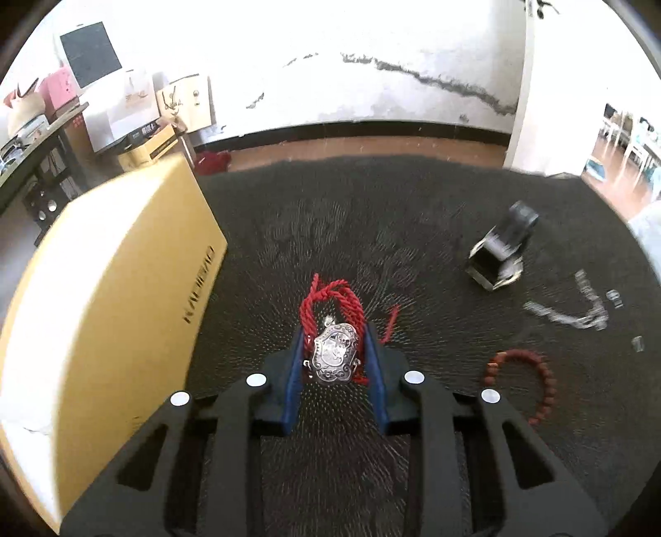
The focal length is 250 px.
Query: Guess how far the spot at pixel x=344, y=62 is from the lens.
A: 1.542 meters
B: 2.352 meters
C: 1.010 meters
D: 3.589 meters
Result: C: 1.010 meters
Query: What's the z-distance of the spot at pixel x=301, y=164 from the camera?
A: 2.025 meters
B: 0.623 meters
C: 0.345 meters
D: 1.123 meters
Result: C: 0.345 meters
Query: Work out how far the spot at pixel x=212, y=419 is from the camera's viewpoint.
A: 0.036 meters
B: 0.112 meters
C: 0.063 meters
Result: C: 0.063 meters
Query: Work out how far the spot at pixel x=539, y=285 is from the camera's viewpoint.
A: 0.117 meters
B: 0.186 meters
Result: B: 0.186 meters
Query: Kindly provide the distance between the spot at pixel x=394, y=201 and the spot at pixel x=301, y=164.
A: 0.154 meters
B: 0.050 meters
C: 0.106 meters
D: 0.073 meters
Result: A: 0.154 meters
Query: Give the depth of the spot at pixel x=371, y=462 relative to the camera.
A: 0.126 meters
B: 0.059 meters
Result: A: 0.126 meters
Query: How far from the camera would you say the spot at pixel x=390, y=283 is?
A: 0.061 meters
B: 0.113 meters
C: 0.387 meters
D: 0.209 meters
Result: D: 0.209 meters
